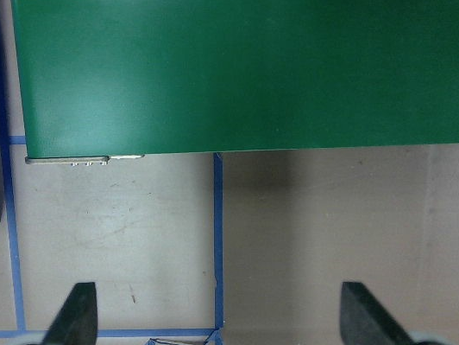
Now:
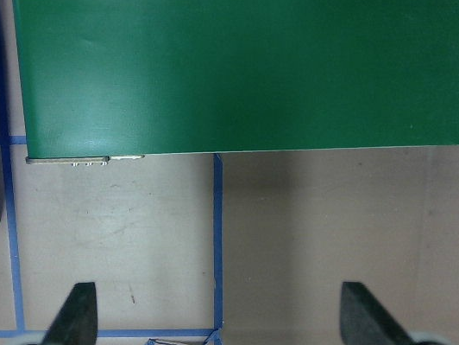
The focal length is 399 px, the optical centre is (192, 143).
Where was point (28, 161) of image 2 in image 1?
[27, 161]
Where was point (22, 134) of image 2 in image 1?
[22, 134]
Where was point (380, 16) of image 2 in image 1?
[380, 15]
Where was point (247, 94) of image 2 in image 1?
[246, 93]
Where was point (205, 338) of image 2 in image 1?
[206, 338]
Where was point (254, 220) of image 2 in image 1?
[254, 219]
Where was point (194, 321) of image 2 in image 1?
[195, 320]
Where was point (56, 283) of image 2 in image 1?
[56, 283]
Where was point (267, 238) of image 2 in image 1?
[267, 237]
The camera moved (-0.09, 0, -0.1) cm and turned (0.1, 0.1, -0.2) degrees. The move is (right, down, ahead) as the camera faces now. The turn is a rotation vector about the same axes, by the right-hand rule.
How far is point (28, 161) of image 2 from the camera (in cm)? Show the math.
In image 1: (27, 161)
Lens distortion: small
Without the rotation = (27, 161) rotated by (-0.1, -0.1, 0.2) degrees = (26, 161)
Disparity in x = 26 − 28 = -2 px, too small to triangulate
Estimated depth ≈ 37.4 cm
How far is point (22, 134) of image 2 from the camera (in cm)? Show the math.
In image 1: (22, 134)
Lens distortion: small
Without the rotation = (22, 134) rotated by (-0.1, -0.1, 0.2) degrees = (21, 134)
Disparity in x = 21 − 22 = -1 px, too small to triangulate
Estimated depth ≈ 43.7 cm
